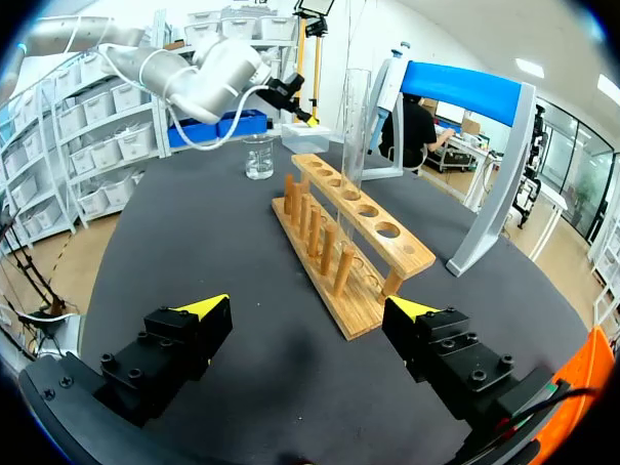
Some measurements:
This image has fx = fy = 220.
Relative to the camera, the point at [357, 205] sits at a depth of 8.0 inches.
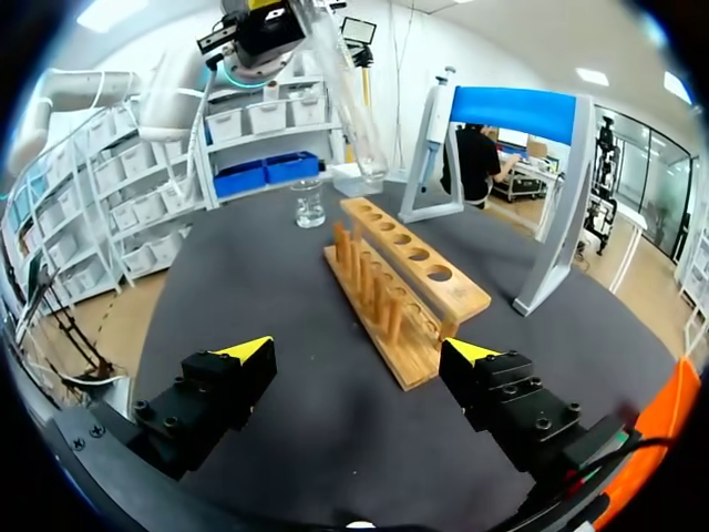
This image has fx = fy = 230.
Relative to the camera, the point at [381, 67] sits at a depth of 74.9 inches.
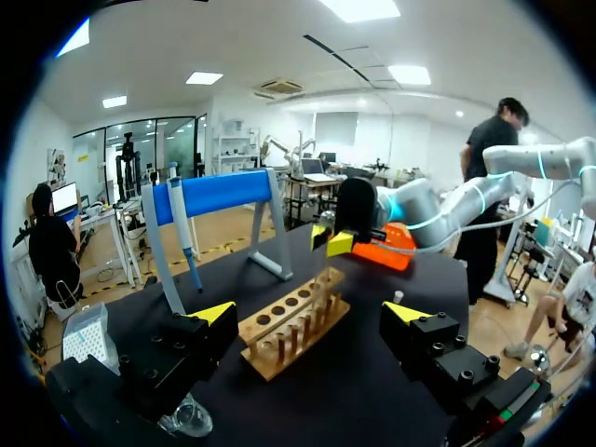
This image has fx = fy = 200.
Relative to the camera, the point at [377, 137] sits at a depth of 185.3 inches.
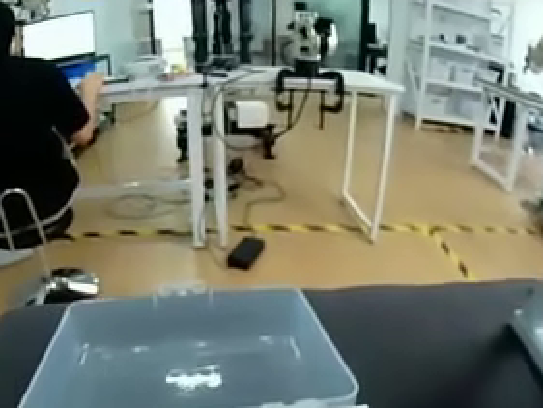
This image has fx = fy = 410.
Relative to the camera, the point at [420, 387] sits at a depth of 8.4 inches.
